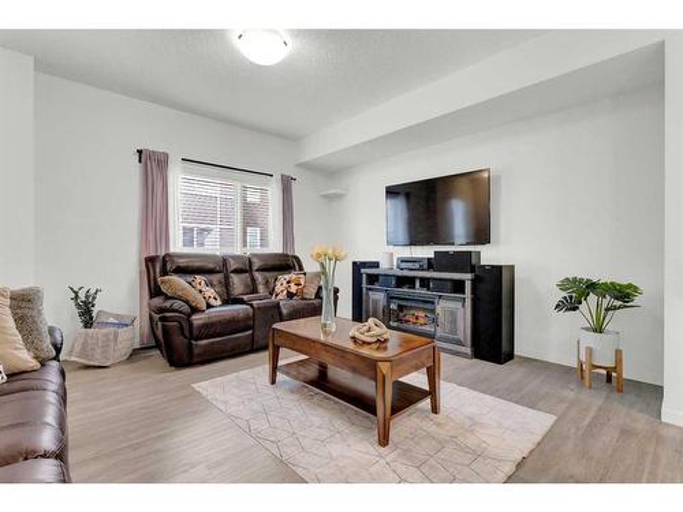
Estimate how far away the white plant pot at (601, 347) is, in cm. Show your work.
Edge pixels: (578, 347), (620, 347)
Actual size ≈ 31.9 cm
Size in pixels = 620 - 578 = 42 px
Focal length ≈ 330 px
Distance from the camera = focal length · actual size / size in pixels = 330 · 31.9 / 42 = 250.6 cm
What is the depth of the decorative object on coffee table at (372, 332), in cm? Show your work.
Edge pixels: (349, 333), (389, 333)
Actual size ≈ 25.5 cm
Size in pixels = 389 - 349 = 40 px
Distance from the camera = focal length · actual size / size in pixels = 330 · 25.5 / 40 = 210.4 cm
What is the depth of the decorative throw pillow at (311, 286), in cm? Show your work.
Edge pixels: (314, 271), (310, 299)
Actual size ≈ 34.1 cm
Size in pixels = √((314 - 310)² + (299 - 271)²) = 28 px
Distance from the camera = focal length · actual size / size in pixels = 330 · 34.1 / 28 = 401.9 cm
